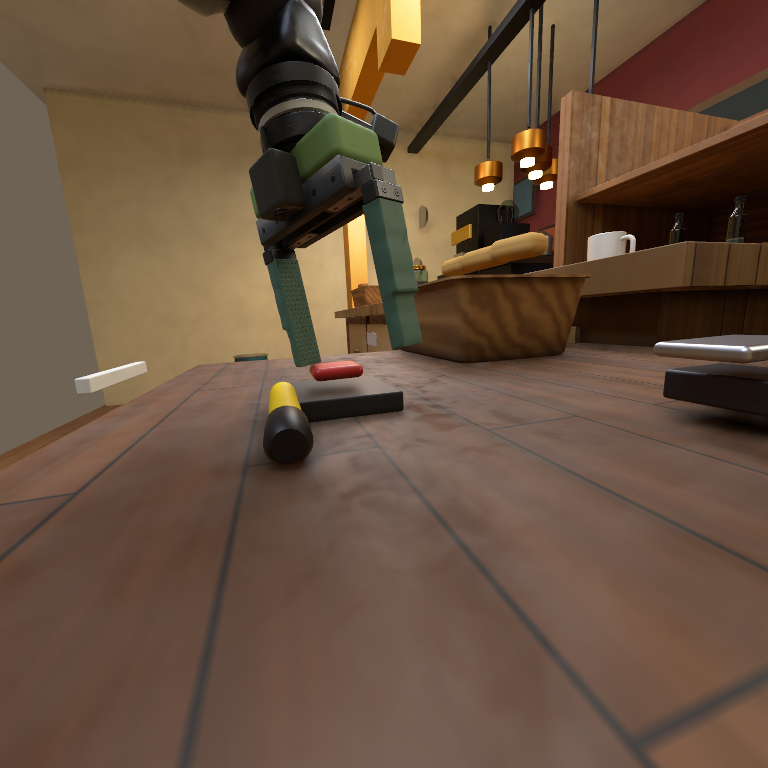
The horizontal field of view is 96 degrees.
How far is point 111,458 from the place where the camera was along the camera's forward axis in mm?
221

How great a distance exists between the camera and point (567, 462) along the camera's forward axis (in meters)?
0.186

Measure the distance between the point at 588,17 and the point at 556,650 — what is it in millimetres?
4744

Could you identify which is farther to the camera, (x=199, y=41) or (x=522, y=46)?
(x=522, y=46)

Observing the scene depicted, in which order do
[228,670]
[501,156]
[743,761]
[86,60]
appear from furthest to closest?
[501,156]
[86,60]
[228,670]
[743,761]

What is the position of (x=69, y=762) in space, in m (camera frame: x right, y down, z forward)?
(-0.060, 0.072, 0.066)

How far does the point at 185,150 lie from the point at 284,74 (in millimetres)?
5096

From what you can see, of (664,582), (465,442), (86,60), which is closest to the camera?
(664,582)

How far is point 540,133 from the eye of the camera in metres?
2.655

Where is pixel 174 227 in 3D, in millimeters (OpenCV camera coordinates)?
(-2506, -1872, 4129)

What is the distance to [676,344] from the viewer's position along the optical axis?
22.1 centimetres

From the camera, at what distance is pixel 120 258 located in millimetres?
4022

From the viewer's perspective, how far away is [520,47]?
3336mm

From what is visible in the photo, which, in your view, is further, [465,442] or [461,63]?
[461,63]

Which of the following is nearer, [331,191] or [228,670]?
[228,670]

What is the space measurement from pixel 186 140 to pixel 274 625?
5.391m

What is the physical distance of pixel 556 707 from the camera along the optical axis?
0.071m

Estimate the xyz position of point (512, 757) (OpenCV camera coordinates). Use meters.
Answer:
(0.024, 0.069, 0.063)

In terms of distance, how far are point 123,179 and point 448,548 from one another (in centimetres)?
537.1

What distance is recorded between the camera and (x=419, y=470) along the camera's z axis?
0.184 m

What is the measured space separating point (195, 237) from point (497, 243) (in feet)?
15.299

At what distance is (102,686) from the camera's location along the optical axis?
79mm

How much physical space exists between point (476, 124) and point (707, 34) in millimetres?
2345
